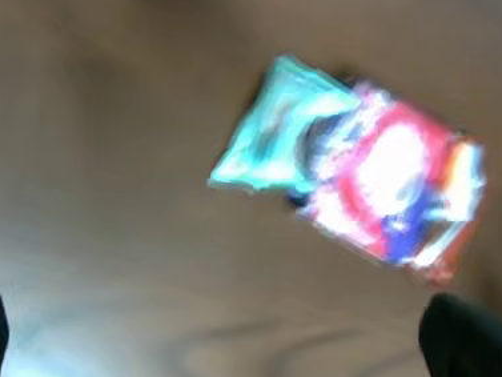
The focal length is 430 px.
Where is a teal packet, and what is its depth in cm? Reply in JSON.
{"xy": [304, 100], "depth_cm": 35.1}
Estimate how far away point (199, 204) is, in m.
0.37
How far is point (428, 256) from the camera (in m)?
0.41
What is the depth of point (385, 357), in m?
0.42
